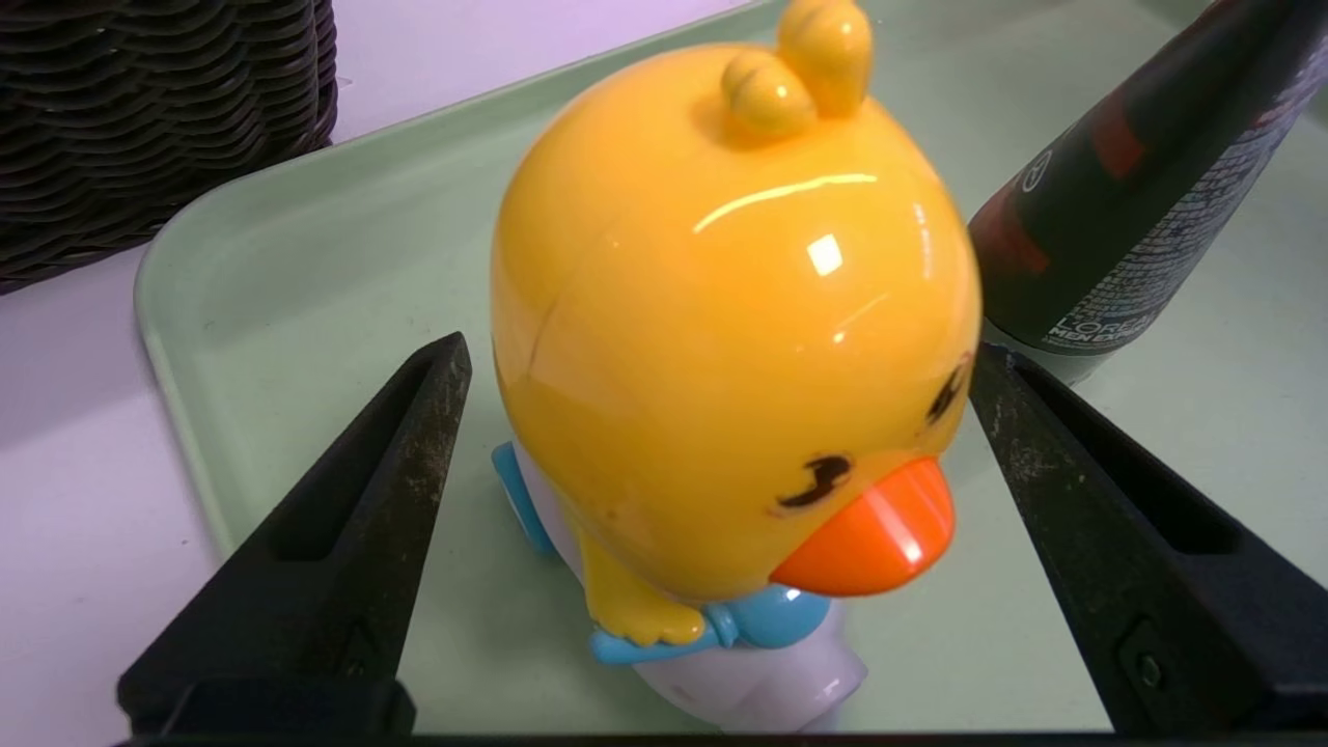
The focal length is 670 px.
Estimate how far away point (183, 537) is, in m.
0.151
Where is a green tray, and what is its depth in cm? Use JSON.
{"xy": [315, 268], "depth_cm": 18.6}
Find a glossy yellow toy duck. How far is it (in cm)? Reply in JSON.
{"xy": [740, 309], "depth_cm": 5.2}
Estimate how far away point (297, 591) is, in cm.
6.7
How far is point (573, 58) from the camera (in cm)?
24.2
